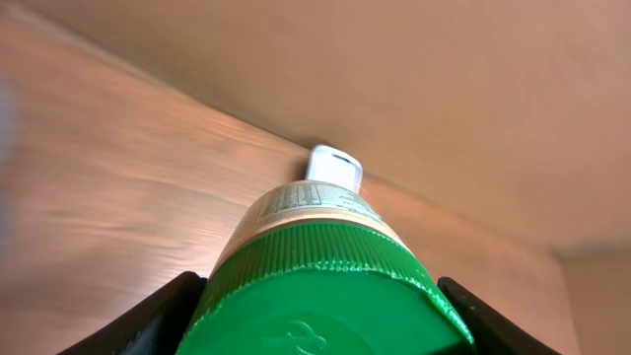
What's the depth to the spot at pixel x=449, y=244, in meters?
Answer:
about 0.815m
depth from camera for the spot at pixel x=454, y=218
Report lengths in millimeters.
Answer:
about 864mm
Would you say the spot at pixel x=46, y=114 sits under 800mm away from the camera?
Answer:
yep
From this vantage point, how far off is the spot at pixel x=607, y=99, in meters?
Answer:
about 0.465m
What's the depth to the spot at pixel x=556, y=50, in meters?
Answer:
about 0.411m
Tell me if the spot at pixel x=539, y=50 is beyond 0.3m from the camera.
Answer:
yep
